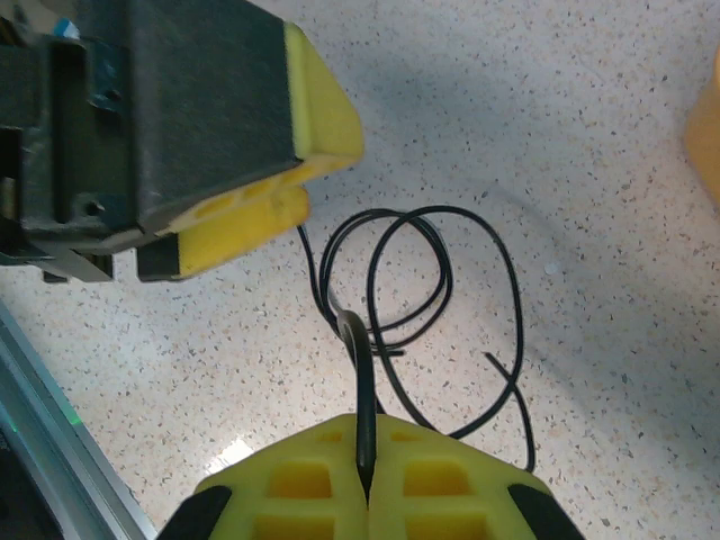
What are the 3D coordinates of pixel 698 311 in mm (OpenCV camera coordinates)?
(187, 20, 242)

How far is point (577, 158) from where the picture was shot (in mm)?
283

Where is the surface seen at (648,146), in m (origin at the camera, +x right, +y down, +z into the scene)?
(0.181, -0.081, 0.275)

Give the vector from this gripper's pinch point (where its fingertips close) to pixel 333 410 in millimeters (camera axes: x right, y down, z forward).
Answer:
(-18, 47, 174)

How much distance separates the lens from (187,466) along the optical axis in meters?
0.27

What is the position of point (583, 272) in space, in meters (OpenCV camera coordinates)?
(0.132, -0.001, 0.261)

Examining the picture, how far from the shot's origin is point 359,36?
13.80 inches

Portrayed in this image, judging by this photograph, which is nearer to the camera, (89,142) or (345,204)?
(89,142)

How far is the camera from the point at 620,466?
0.748 ft

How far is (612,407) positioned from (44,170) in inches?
10.47

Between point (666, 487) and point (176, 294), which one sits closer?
point (666, 487)

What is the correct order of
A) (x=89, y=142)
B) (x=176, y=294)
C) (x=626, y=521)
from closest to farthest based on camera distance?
1. (x=89, y=142)
2. (x=626, y=521)
3. (x=176, y=294)

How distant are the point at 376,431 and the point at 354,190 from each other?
0.813ft

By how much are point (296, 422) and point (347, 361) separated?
0.05 metres

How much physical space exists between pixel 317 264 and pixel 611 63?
24.3 centimetres

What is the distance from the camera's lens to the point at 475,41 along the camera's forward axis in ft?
1.07

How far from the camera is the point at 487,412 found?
24.8 cm

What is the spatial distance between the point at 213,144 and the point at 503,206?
0.23 m

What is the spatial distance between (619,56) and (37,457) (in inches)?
18.88

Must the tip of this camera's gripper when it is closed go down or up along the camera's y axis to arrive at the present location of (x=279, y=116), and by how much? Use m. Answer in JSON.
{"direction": "up", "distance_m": 0.071}

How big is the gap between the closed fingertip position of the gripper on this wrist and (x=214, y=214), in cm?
6.5

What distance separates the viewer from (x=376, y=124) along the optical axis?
1.057ft

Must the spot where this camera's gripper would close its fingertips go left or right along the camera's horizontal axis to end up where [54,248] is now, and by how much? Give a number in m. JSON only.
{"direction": "left", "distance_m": 0.066}

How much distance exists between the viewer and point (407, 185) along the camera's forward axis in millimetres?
302

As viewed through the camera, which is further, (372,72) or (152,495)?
(372,72)

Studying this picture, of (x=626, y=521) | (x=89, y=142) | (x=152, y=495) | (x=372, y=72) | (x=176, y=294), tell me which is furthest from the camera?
(x=372, y=72)

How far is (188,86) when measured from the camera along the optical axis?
0.307 ft
